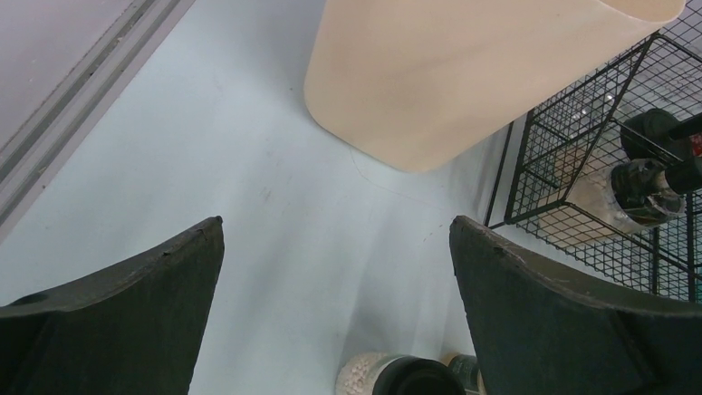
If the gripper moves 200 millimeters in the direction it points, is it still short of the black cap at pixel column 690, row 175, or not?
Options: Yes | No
No
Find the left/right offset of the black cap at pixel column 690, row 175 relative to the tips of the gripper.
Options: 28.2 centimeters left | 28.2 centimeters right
28.2 centimeters right
